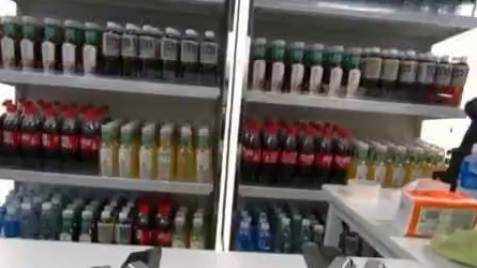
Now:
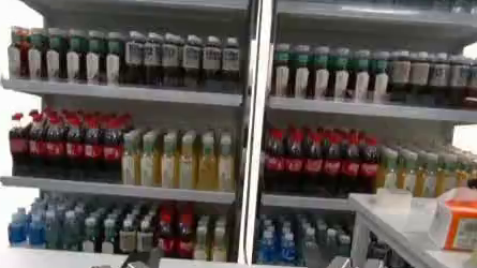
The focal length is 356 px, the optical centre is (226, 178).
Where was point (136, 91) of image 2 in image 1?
[113, 82]
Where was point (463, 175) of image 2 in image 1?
[429, 167]
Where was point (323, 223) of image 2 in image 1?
[297, 213]
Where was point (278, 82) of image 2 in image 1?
[255, 75]
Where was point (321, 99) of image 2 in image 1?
[296, 93]
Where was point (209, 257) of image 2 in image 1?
[187, 247]
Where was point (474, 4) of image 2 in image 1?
[441, 4]
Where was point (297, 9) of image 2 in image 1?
[273, 3]
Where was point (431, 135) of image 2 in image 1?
[400, 129]
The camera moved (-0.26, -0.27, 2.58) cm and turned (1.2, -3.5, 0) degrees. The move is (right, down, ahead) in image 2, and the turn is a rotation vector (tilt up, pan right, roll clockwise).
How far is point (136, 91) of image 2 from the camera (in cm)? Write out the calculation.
Same point in image 1: (113, 82)
Lens distortion: small
With the camera's turn undone = (113, 82) rotated by (-1.2, 3.5, 0) degrees = (137, 92)
Parallax in x = 137 - 136 = 1 px, too small to triangulate
Depth ≈ 126.6 cm
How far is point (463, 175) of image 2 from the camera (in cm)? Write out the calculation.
Same point in image 1: (429, 167)
Lens distortion: small
With the camera's turn undone = (429, 167) rotated by (-1.2, 3.5, 0) degrees = (459, 174)
Parallax in x = 459 - 463 = -4 px, too small to triangulate
Depth ≈ 131.3 cm
